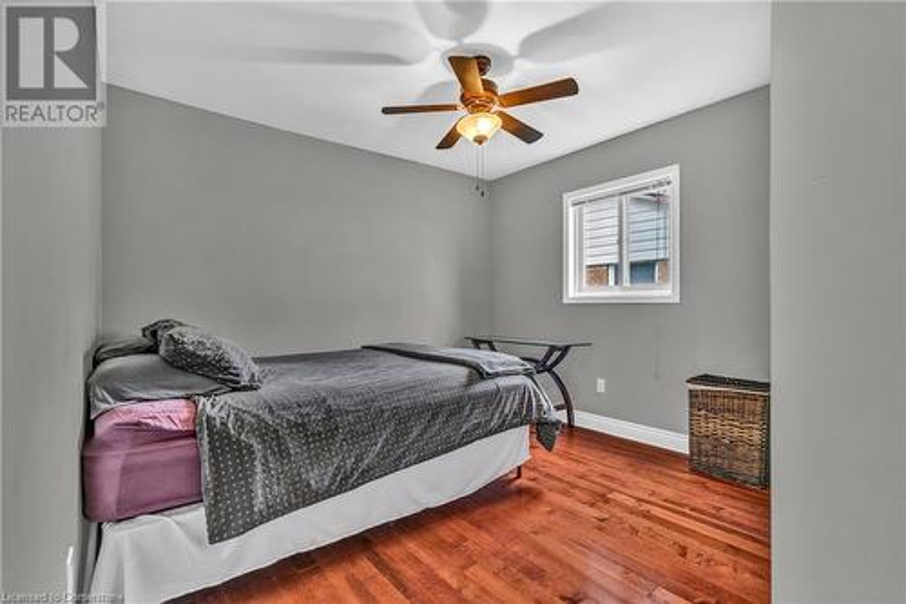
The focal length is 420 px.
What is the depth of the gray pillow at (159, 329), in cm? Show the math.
Edges: (151, 345), (182, 321)
True size ≈ 20.6 cm
Size in pixels = sqrt((182 - 151)^2 + (345 - 321)^2) = 39 px
Distance = focal length * true size / size in pixels = 420 * 20.6 / 39 = 221.8 cm
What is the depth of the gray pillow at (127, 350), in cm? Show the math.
Edges: (92, 359), (154, 344)
True size ≈ 31.8 cm
Size in pixels = sqrt((154 - 92)^2 + (359 - 344)^2) = 64 px
Distance = focal length * true size / size in pixels = 420 * 31.8 / 64 = 208.7 cm
